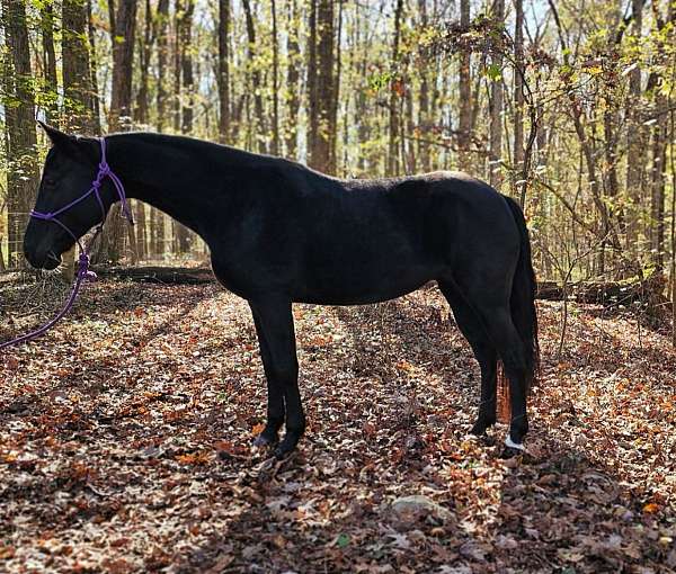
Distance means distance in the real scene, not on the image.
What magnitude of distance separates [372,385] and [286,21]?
59.8 feet

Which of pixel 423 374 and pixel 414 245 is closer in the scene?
pixel 414 245

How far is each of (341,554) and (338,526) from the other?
342 mm

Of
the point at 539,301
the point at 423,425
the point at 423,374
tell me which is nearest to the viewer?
the point at 423,425

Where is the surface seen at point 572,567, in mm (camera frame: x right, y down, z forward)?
(1249, 1494, 3127)

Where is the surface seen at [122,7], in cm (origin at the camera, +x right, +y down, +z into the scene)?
(-479, -621, 1305)

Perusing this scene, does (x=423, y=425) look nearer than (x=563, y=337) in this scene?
Yes

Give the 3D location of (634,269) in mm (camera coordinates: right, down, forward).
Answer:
(4326, -254, 8570)

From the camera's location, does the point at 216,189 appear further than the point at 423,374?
No

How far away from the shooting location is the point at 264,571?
9.79ft

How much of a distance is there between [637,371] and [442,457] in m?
3.75

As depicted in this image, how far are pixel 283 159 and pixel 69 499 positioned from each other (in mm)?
2731

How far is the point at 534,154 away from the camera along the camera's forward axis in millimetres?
10258

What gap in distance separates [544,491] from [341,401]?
228cm

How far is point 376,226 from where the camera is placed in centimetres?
437

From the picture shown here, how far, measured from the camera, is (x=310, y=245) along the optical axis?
4.28 metres

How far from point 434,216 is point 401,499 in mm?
2025

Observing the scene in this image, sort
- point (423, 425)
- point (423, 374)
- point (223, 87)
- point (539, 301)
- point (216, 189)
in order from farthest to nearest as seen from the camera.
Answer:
1. point (223, 87)
2. point (539, 301)
3. point (423, 374)
4. point (423, 425)
5. point (216, 189)

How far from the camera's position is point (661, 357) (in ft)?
25.1

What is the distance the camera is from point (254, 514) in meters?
3.58

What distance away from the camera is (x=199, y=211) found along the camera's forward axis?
4.28 metres

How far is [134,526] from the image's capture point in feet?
11.1

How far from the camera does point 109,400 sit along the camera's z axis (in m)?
5.59
